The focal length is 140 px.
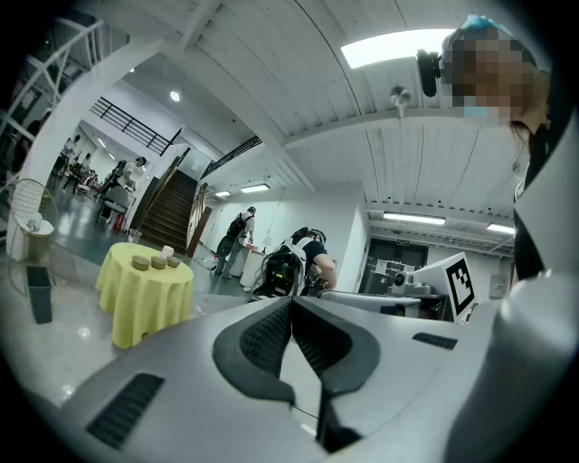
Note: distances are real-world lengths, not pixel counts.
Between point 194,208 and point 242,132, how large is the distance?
3.992 meters

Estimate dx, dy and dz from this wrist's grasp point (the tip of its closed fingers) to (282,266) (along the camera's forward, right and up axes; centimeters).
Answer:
(76.7, -5.1, -17.7)

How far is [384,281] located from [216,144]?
9.197 meters

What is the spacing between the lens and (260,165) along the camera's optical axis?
2.915 meters

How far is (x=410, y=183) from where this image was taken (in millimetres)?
1786

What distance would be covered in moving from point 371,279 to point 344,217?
2.710 meters

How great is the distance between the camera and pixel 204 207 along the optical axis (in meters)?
3.564

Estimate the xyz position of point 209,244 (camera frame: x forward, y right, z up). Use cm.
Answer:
(504.8, -320.9, -54.7)

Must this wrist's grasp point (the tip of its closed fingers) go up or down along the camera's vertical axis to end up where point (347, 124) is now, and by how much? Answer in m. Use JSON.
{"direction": "up", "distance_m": 1.324}

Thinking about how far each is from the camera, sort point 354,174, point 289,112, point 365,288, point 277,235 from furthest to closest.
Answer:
1. point 365,288
2. point 277,235
3. point 354,174
4. point 289,112

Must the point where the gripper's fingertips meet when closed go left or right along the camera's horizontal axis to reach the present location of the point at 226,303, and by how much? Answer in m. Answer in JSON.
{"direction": "left", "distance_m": 0.816}

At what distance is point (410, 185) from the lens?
184.0 centimetres

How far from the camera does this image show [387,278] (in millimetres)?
3454

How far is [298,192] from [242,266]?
2189 millimetres

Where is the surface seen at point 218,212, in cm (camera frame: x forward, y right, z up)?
(563.1, -312.4, 84.2)

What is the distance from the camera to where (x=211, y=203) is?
569.6 centimetres

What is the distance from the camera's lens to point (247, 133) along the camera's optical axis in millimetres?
5198

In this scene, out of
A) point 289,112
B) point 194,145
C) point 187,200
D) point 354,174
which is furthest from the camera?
point 194,145

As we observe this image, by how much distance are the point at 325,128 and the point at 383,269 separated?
13.284 ft

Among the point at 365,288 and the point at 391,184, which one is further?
the point at 365,288

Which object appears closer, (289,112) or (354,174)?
(289,112)

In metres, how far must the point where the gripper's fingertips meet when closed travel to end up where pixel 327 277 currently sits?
0.833

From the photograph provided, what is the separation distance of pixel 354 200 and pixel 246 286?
8.400ft

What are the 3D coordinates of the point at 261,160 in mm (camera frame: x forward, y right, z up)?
(2640, -588, 1474)

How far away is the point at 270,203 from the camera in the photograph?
3663 mm

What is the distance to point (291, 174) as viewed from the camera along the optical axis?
9.700 feet

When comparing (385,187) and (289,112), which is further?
(385,187)
